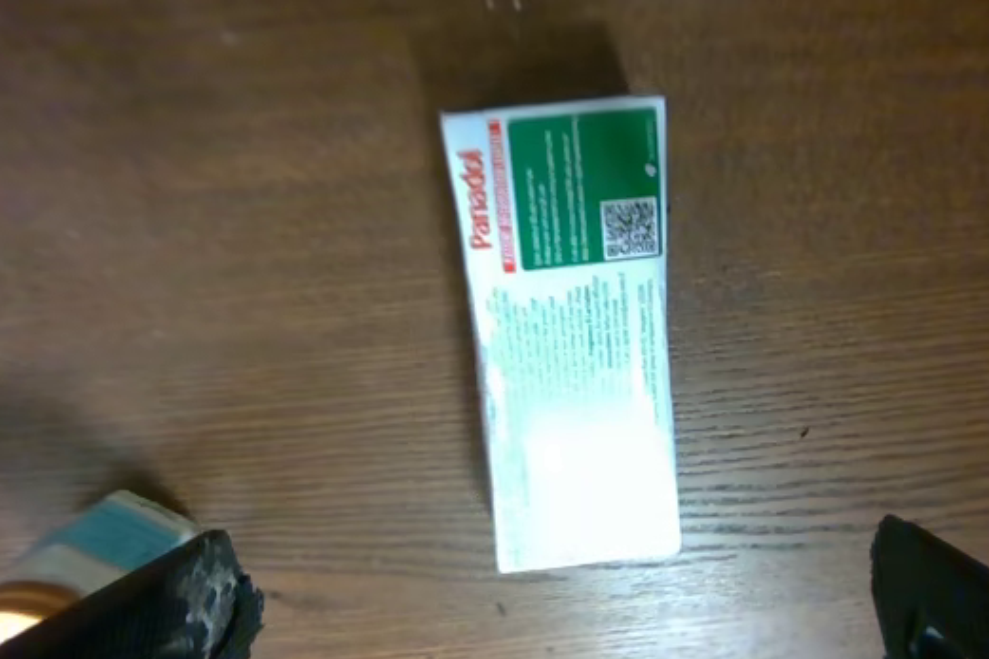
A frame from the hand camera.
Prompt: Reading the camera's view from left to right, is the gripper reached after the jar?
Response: Yes

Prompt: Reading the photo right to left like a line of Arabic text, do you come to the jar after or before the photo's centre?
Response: After

